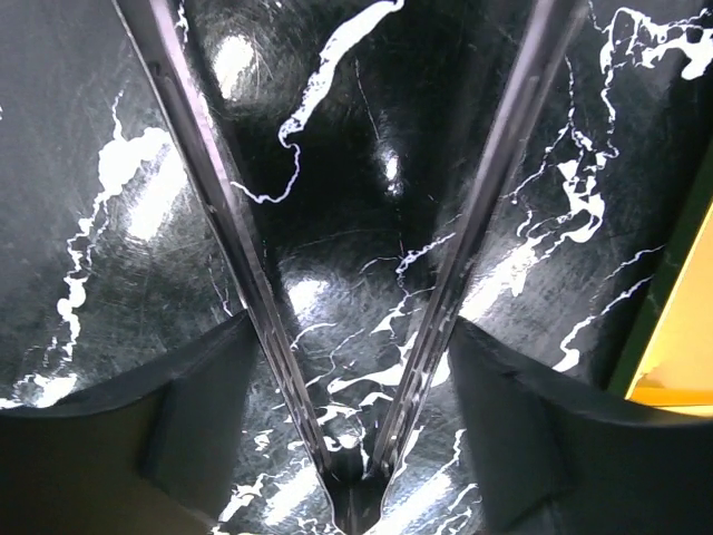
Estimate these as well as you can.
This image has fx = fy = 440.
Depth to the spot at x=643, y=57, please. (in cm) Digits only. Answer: 12.6
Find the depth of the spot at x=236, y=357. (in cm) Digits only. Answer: 12.9
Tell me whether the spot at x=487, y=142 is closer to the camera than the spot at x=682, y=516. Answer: no
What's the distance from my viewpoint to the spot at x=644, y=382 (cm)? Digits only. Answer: 18.5
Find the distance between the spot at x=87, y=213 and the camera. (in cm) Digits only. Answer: 13.6
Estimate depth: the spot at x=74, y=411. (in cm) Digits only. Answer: 6.4
